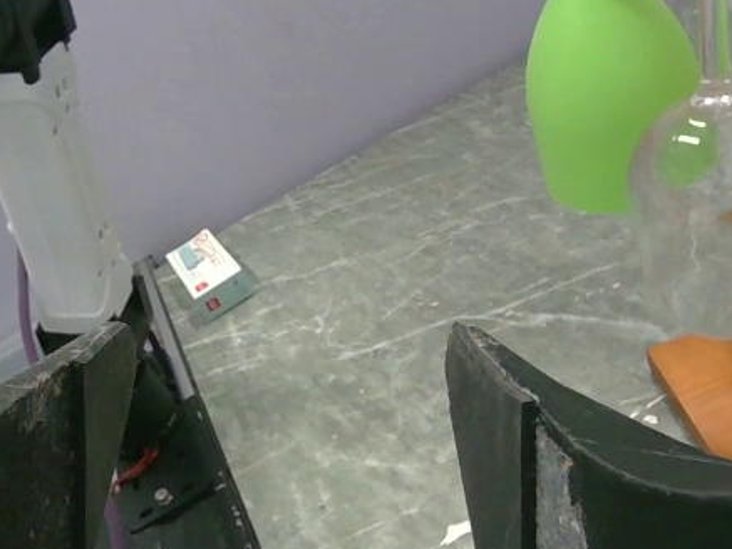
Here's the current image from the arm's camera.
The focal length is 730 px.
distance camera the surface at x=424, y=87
90.5 cm.
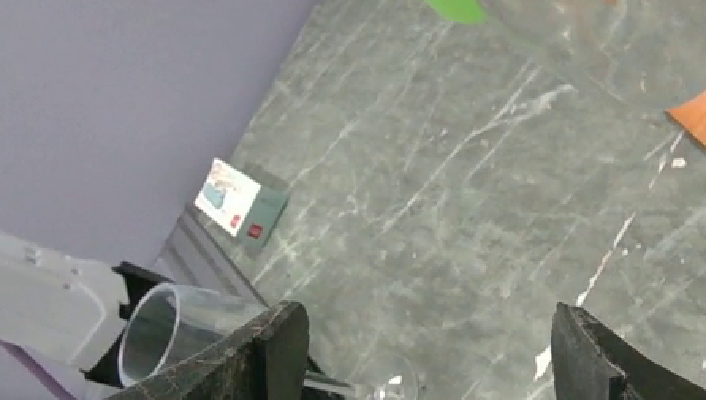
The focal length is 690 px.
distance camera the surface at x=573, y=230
41.3 cm.
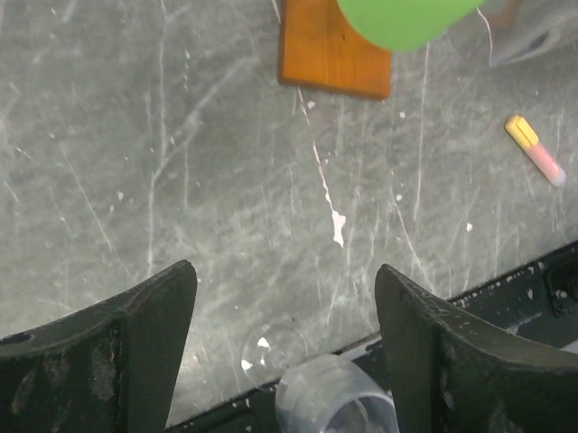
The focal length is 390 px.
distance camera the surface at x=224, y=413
36.5 cm.
